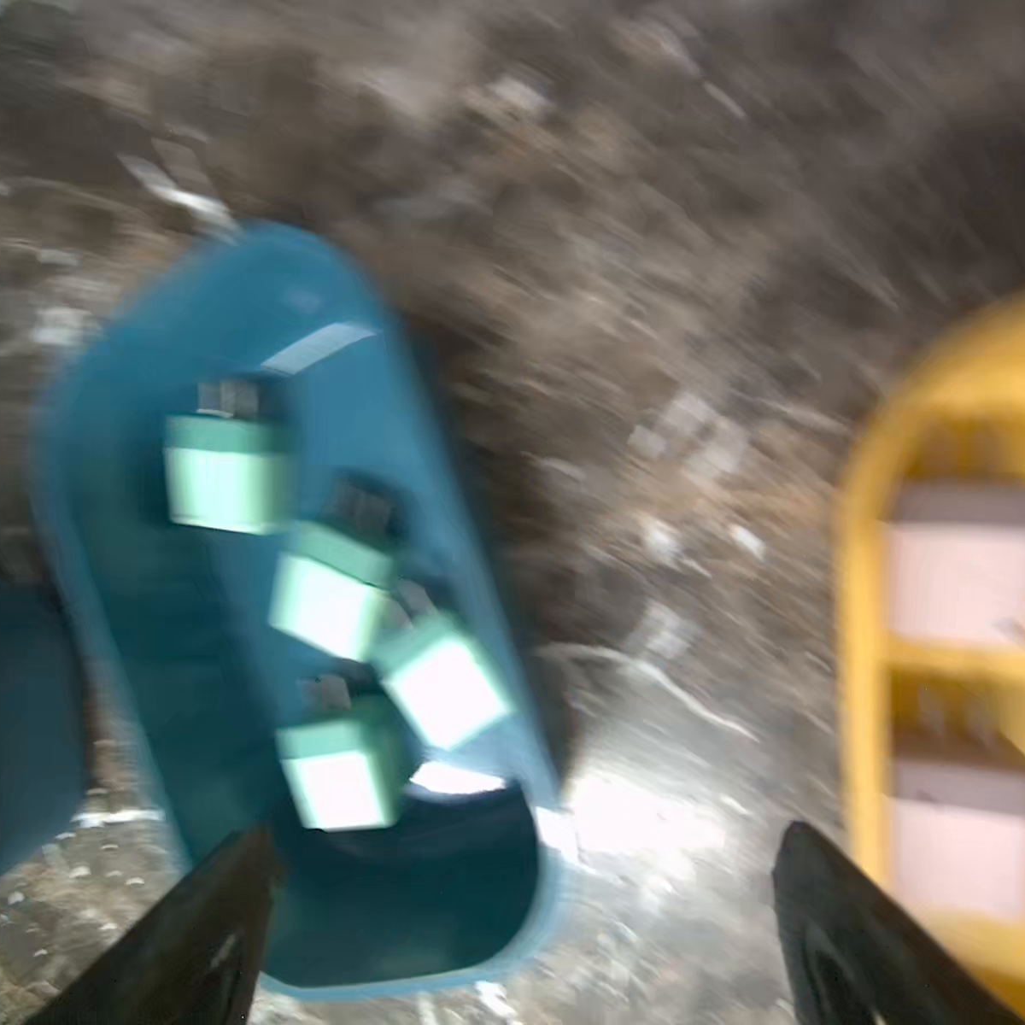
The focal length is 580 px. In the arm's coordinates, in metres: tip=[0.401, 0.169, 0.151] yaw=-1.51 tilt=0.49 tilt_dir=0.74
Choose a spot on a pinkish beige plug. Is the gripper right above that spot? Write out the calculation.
Pinkish beige plug: pixel (967, 553)
Spot straight below the gripper: (626, 627)
Error right in the image ≈ 0.097 m
Error up in the image ≈ 0.038 m
Image right, in the arm's axes = (cos(yaw), sin(yaw)) = (cos(-1.51), sin(-1.51)) = (0.061, -0.998)
Image up, in the arm's axes = (-sin(yaw), cos(yaw)) = (0.998, 0.061)
Move = error right × image right + error up × image up = 0.097 × (0.061, -0.998) + 0.038 × (0.998, 0.061) = (0.044, -0.094) m
Goal = tip + move = (0.401, 0.169) + (0.044, -0.094) = (0.445, 0.075) m
Length of the move = √(0.044² + (-0.094)²) = 0.104 m
Lined up (within 0.02 m)? 0.104 ≥ 0.02, so no
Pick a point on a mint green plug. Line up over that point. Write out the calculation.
Mint green plug: pixel (346, 766)
Spot straight below the gripper: (626, 627)
Error right in the image ≈ -0.111 m
Error up in the image ≈ -0.058 m
Image right, in the arm's axes = (cos(yaw), sin(yaw)) = (cos(-1.51), sin(-1.51)) = (0.061, -0.998)
Image up, in the arm's axes = (-sin(yaw), cos(yaw)) = (0.998, 0.061)
Move = error right × image right + error up × image up = -0.111 × (0.061, -0.998) + (-0.058) × (0.998, 0.061) = (-0.065, 0.107) m
Goal = tip + move = (0.401, 0.169) + (-0.065, 0.107) = (0.336, 0.276) m
Length of the move = √((-0.065)² + 0.107²) = 0.125 m
Lined up already (within 0.02 m)? 0.125 ≥ 0.02, so no
